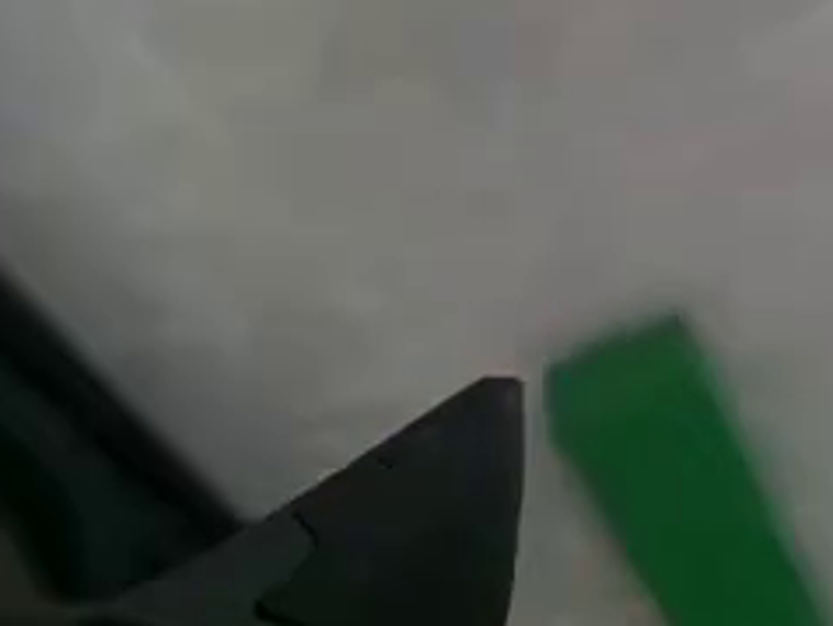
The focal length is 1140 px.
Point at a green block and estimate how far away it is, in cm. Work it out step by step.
Position in the image: (635, 407)
Edges: (631, 560), (765, 498)
Apparent size = √((765 - 631)² + (560 - 498)²) = 148 px
Physical size ≈ 2.4 cm
Depth = focal length · physical size / apparent size = 1140 · 2.4 / 148 = 18.5 cm
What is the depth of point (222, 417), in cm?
17.0
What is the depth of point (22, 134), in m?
0.148
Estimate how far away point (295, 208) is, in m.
0.157
